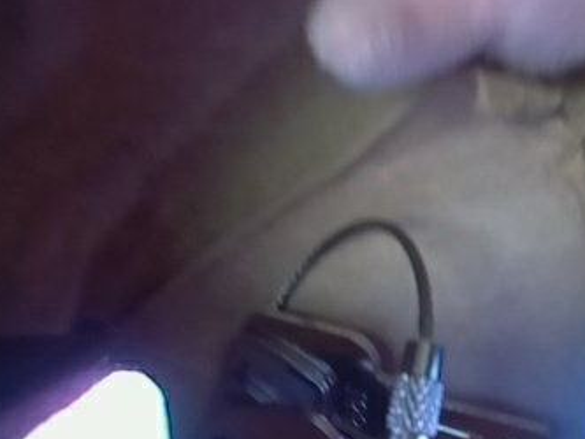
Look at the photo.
The distance from the camera to the spot at pixel (14,44) is 68 mm.
The distance from the camera to the spot at pixel (69,69) is 76 mm.
The distance from the camera to the spot at pixel (264,436) is 99 mm.
The distance from the camera to the spot at pixel (287,320) is 99 mm.
The distance from the camera to the spot at pixel (16,88) is 72 mm.
